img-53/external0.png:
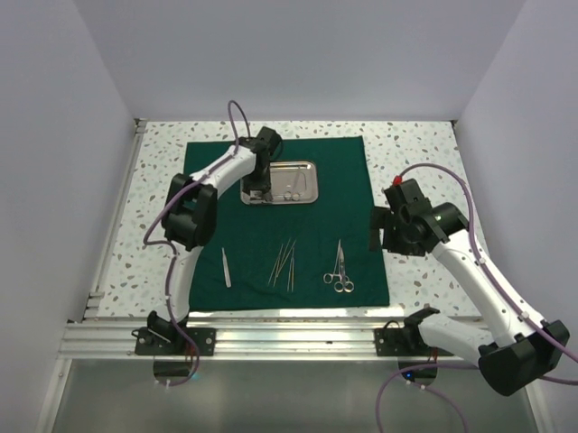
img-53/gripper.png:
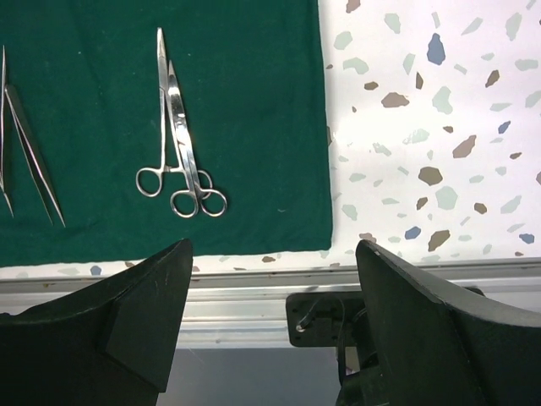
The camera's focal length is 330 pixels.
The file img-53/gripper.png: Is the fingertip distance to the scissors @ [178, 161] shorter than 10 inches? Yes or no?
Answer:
yes
